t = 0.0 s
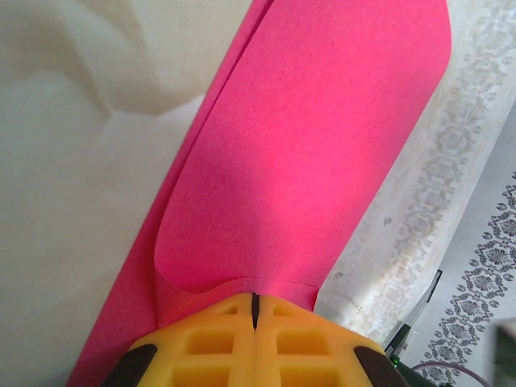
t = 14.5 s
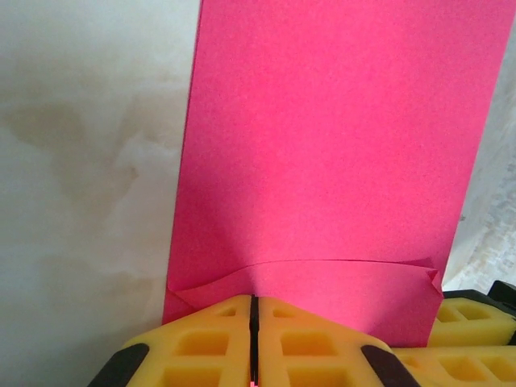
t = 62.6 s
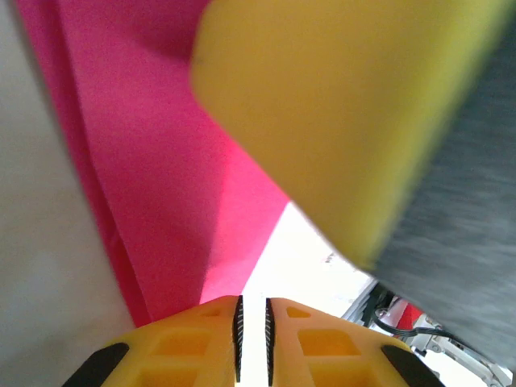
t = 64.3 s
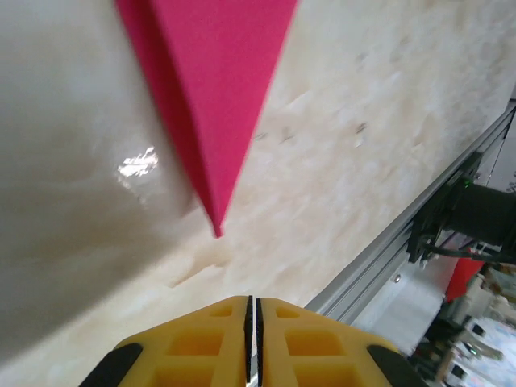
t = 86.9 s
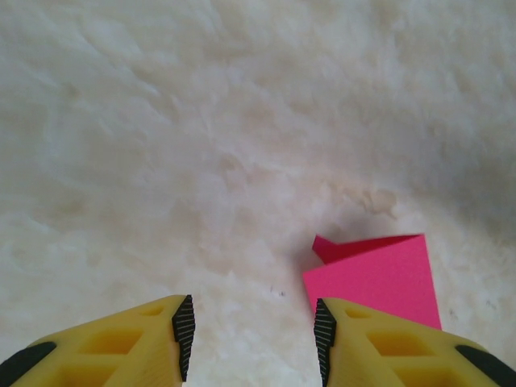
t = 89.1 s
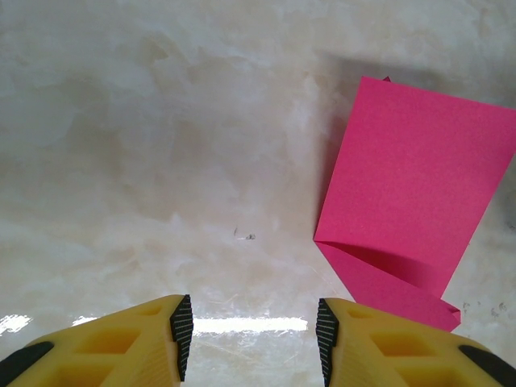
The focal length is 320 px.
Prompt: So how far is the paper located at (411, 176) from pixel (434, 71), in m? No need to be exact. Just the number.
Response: 0.09

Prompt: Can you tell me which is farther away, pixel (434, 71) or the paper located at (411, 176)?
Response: pixel (434, 71)

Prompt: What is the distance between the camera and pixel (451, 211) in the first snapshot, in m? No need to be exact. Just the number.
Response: 0.39

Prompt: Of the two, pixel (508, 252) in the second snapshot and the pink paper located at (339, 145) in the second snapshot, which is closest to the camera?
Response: pink paper located at (339, 145) in the second snapshot

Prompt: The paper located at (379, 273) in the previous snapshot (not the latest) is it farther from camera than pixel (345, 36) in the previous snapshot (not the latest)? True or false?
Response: false

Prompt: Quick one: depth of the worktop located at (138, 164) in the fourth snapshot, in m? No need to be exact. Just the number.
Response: 0.09

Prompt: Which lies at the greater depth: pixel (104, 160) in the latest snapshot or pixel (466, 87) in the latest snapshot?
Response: pixel (466, 87) in the latest snapshot

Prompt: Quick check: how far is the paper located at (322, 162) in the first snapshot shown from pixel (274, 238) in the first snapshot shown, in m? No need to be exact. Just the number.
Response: 0.03

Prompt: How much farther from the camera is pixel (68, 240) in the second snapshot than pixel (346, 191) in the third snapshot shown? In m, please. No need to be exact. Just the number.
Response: 0.02

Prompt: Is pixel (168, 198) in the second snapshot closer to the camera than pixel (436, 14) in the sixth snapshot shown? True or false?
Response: true

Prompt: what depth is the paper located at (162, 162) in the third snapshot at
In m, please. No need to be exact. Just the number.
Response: 0.07

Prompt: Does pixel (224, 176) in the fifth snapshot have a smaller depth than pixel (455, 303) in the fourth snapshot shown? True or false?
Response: true

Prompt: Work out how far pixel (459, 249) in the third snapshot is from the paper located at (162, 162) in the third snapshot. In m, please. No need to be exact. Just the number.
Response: 0.06

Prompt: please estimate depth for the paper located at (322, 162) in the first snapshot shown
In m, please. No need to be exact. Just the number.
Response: 0.10

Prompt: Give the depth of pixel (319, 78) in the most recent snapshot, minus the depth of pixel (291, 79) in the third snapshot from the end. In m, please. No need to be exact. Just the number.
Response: 0.07

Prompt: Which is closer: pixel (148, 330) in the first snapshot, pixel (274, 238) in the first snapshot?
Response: pixel (148, 330) in the first snapshot

